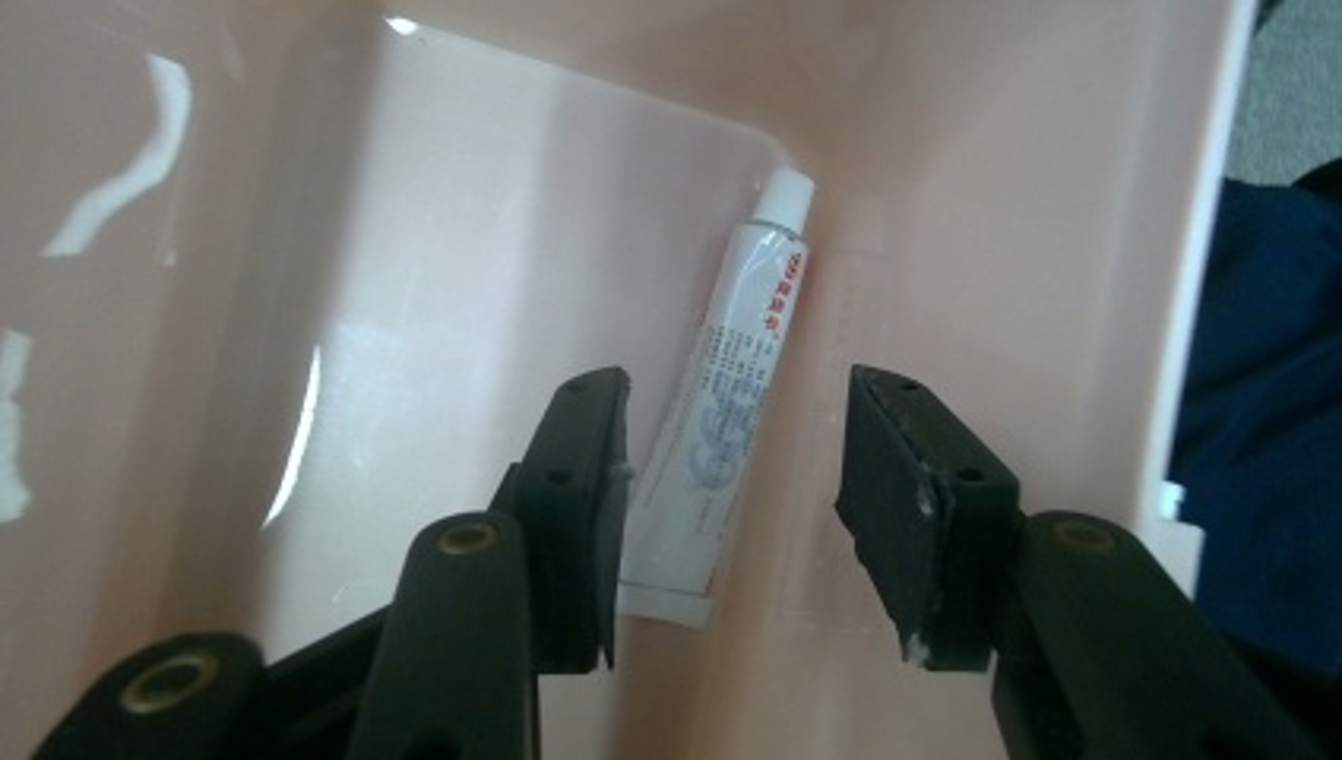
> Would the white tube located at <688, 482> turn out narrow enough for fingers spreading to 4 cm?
yes
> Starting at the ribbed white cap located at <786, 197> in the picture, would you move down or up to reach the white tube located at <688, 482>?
down
